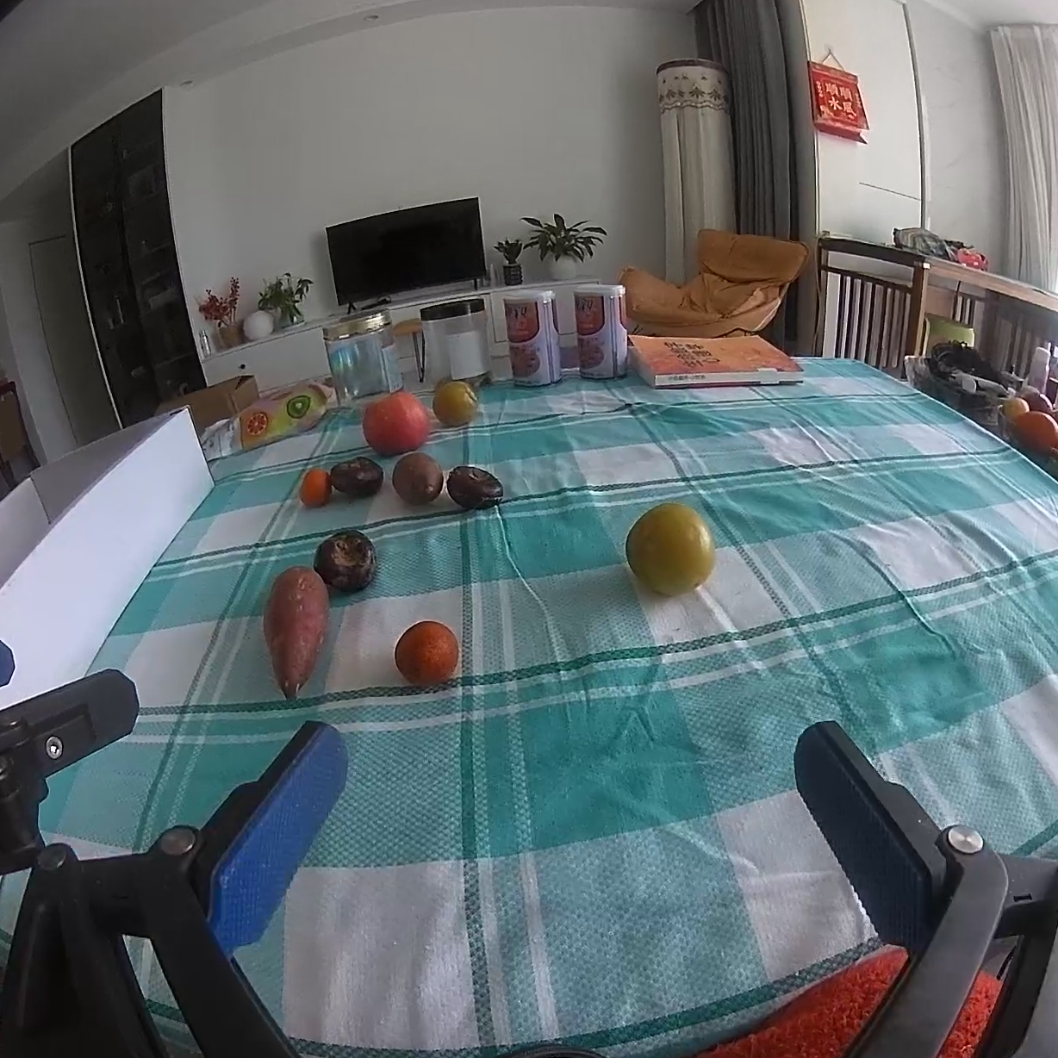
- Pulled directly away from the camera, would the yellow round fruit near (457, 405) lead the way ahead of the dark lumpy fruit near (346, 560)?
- Yes
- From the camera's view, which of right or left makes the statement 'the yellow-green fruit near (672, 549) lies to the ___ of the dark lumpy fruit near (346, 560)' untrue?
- Left
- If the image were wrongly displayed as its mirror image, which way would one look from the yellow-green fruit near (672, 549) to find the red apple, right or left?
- Right
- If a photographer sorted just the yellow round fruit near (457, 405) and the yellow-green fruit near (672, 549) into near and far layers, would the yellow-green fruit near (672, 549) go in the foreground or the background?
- The foreground
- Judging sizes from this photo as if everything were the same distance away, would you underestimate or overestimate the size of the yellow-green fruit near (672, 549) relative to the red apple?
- Overestimate
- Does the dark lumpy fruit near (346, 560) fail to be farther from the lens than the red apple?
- Yes
